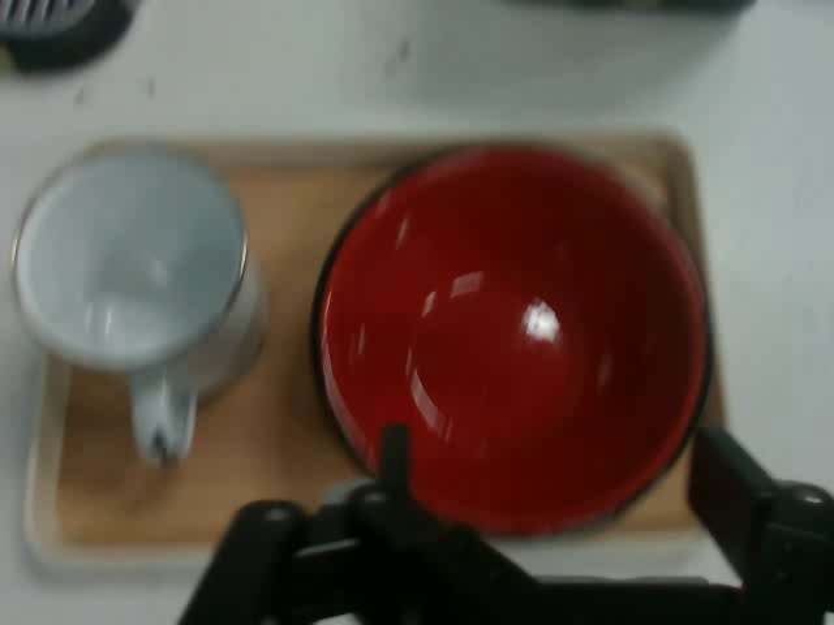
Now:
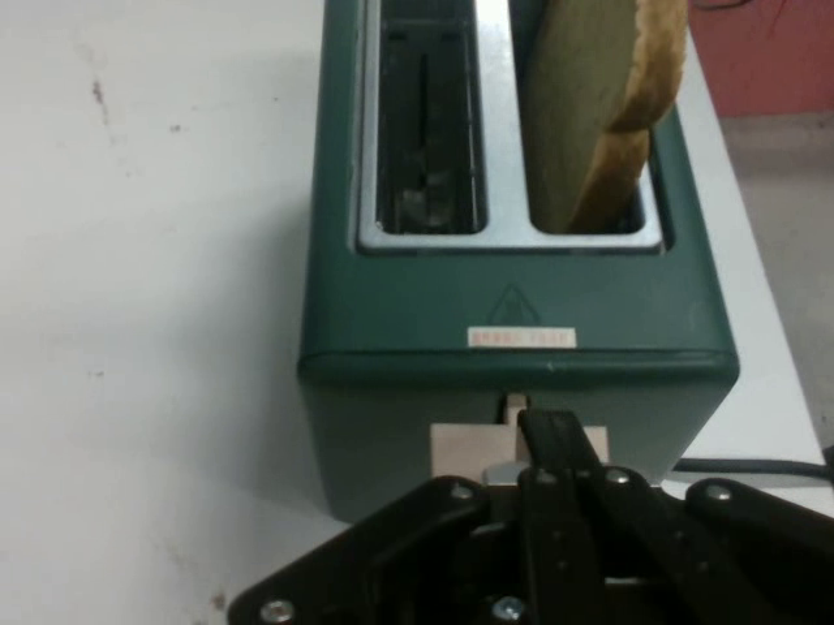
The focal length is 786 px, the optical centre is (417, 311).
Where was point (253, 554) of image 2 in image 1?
[426, 31]
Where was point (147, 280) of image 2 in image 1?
out of view
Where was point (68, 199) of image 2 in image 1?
out of view
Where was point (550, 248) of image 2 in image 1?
out of view
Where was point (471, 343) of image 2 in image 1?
out of view
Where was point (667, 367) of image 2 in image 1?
out of view
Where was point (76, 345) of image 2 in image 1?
out of view
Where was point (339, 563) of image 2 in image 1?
on the gripper
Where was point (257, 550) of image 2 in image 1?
[430, 29]
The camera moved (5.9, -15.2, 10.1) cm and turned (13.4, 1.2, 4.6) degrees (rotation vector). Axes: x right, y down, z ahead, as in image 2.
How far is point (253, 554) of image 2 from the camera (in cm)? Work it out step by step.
Same point in image 1: (426, 31)
Lens distortion: small
With the camera's turn undone = (426, 31) rotated by (-13.4, -1.2, -4.6) degrees = (395, 226)
Disparity in y = 226 − 554 = -328 px
Pixels from centre = 226 − 311 = -85 px
Depth = (focal length × move down − pixels from centre × move ahead) / disparity = (786 × (-15.2) − (-85) × 10.1) / (-328) = (-11947.2 − (-858.5)) / (-328) = -11088.7 / (-328) = 33.8 cm
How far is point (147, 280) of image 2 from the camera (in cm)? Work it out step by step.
Same point in image 1: out of view, so can't triangulate
Depth by eye ≈ 42.2 cm
